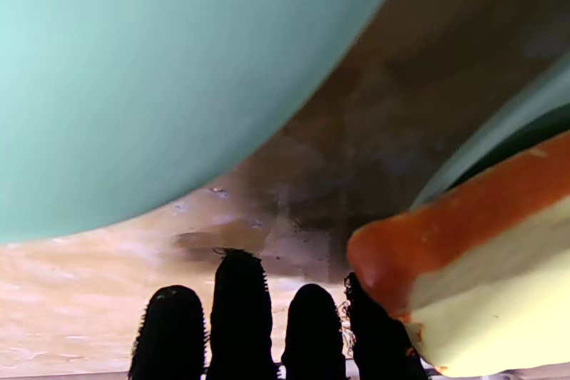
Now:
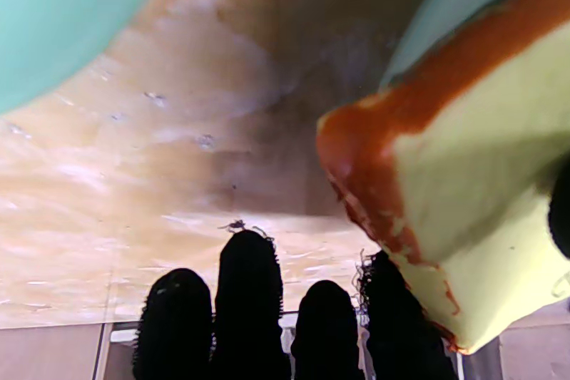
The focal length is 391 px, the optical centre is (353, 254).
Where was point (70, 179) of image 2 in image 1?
[127, 254]
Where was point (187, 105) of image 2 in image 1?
[246, 196]
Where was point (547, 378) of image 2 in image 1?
out of view
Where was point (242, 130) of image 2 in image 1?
[294, 214]
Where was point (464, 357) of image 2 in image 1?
out of view
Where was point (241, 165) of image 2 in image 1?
[288, 241]
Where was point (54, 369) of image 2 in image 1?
out of view
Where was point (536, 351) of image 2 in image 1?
out of view
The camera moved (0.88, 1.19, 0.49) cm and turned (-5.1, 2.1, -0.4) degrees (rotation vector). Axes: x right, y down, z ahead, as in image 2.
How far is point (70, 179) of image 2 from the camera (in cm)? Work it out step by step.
In image 1: (127, 254)
Lens distortion: small
Without the rotation = (127, 254) rotated by (5.1, -2.1, 0.4) degrees = (107, 217)
Shift in y = 217 - 179 = 38 px
Pixels from centre = 217 - 254 = -37 px
Depth = (focal length * move down - pixels from centre * move ahead) / shift = (391 * 1.19 - (-37) * 0.49) / 38 = (465.29 - (-18.13)) / 38 = 483.42 / 38 = 12.7 cm
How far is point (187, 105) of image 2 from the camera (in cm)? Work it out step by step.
In image 1: (246, 196)
Lens distortion: small
Without the rotation = (246, 196) rotated by (5.1, -2.1, 0.4) degrees = (229, 158)
Shift in y = 158 - 105 = 53 px
Pixels from centre = 158 - 254 = -96 px
Depth = (focal length * move down - pixels from centre * move ahead) / shift = (391 * 1.19 - (-96) * 0.49) / 53 = (465.29 - (-47.04)) / 53 = 512.33 / 53 = 9.7 cm
